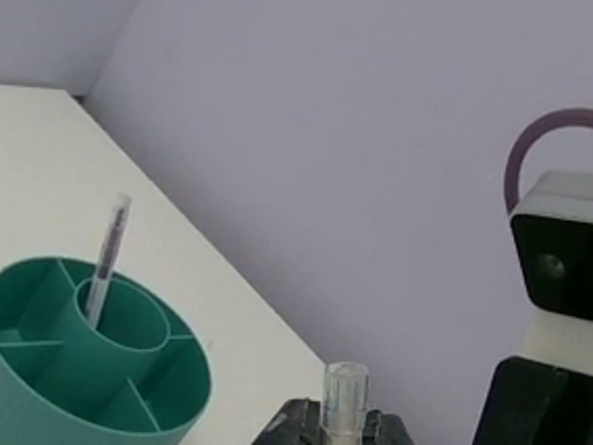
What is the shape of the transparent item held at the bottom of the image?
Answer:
The transparent item is cylindrical.
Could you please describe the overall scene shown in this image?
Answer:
A teal, divided organizer holding a slender, translucent pen stands on a white surface beside a pale wall. A dark gripper at the bottom edge holds a clear, tube-like item, and black and white equipment with a curved cable is visible on the right.
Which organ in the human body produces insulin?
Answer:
The pancreas
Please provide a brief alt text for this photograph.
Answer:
Teal desk organizer on a white surface
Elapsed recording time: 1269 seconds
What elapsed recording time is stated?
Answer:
The stated elapsed recording time is 1269 seconds.
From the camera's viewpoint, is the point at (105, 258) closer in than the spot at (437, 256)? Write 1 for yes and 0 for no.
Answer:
1
